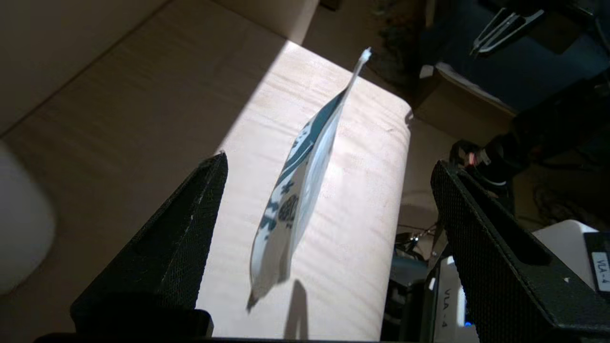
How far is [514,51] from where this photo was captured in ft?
3.499

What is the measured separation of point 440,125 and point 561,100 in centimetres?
101.8

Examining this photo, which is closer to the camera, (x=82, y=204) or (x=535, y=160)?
(x=82, y=204)

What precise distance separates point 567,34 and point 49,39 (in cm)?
48.0

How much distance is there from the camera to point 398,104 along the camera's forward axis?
16.94 inches

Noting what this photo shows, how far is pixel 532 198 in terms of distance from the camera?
4.950ft

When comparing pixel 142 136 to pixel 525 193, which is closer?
pixel 142 136

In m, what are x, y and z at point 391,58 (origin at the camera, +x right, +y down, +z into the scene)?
(0.465, -0.637, 1.652)

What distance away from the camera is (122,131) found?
284 millimetres

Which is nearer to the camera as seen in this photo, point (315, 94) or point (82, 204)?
point (82, 204)

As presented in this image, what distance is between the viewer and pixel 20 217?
18.4 cm

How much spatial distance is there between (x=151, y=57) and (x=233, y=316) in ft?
0.910

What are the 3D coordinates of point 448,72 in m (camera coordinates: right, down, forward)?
(0.563, -0.414, 1.205)

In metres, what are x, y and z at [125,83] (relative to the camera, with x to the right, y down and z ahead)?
(-0.178, -0.095, 0.310)

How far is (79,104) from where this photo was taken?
0.928 feet

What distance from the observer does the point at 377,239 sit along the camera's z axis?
318 mm

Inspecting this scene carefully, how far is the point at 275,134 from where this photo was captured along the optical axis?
0.342 m

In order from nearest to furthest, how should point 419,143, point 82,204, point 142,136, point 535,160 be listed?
1. point 82,204
2. point 142,136
3. point 535,160
4. point 419,143

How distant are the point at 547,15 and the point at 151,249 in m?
0.415

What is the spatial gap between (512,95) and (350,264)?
126.3 cm

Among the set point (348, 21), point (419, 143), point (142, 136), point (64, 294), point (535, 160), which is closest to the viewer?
point (64, 294)

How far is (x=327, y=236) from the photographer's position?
30.1 centimetres

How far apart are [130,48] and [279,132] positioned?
7.12 inches
